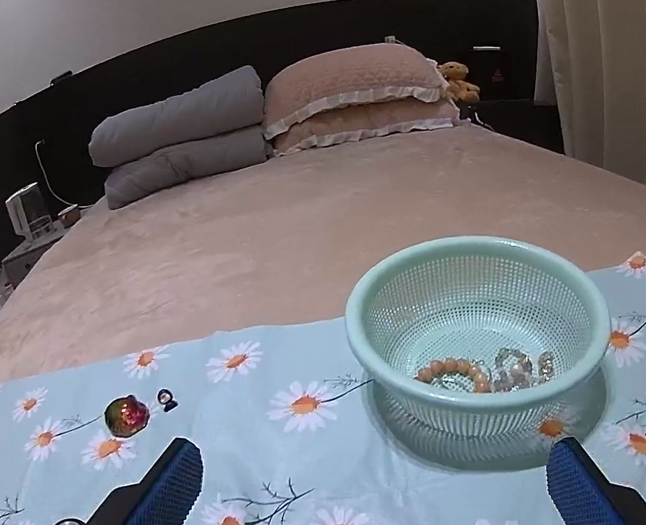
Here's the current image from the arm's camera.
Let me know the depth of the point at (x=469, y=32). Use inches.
67.9 in.
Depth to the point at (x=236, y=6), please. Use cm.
163.2 cm.
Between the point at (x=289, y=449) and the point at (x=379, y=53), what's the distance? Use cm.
151.3 cm.
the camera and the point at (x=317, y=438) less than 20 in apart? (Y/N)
Y.
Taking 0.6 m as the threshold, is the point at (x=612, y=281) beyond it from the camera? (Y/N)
N.
